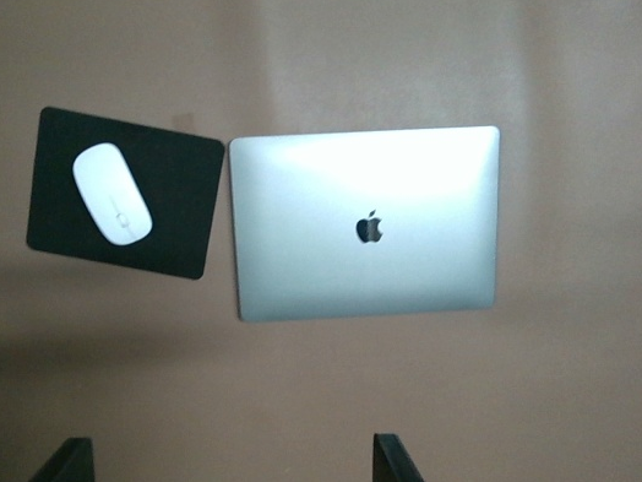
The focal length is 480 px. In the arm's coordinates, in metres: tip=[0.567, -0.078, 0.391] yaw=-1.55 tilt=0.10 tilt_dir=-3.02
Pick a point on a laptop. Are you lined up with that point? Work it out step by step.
Laptop: at (366, 223)
Spot straight below the gripper: (253, 256)
Error right in the picture ≈ 0.131 m
Error up in the picture ≈ 0.035 m
Picture right, in the arm's axes = (cos(yaw), sin(yaw)) = (cos(-1.55), sin(-1.55)) = (0.021, -1.000)
Picture up, in the arm's axes = (-sin(yaw), cos(yaw)) = (1.000, 0.021)
Move = error right * picture right + error up * picture up = 0.131 * (0.021, -1.000) + 0.035 * (1.000, 0.021) = (0.038, -0.130) m
Target = tip + move = (0.567, -0.078) + (0.038, -0.130) = (0.605, -0.208) m
Distance to move = sqrt(0.038^2 + (-0.130)^2) = 0.135 m
Lined up (within 0.02 m)? 0.135 >= 0.02, so no
